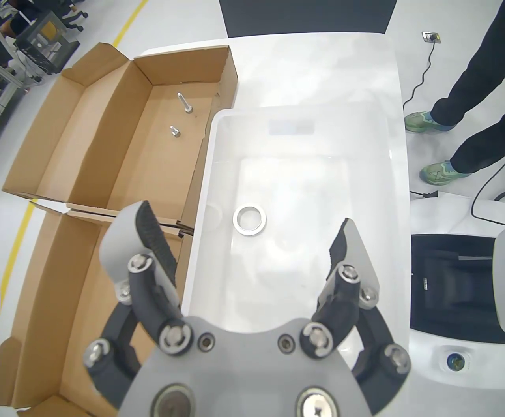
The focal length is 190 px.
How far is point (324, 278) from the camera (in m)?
0.25
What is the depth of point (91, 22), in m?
2.08
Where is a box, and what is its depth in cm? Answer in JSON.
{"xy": [67, 299], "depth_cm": 29.6}
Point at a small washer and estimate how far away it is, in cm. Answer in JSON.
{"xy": [258, 209], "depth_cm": 28.3}
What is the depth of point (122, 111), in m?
0.36
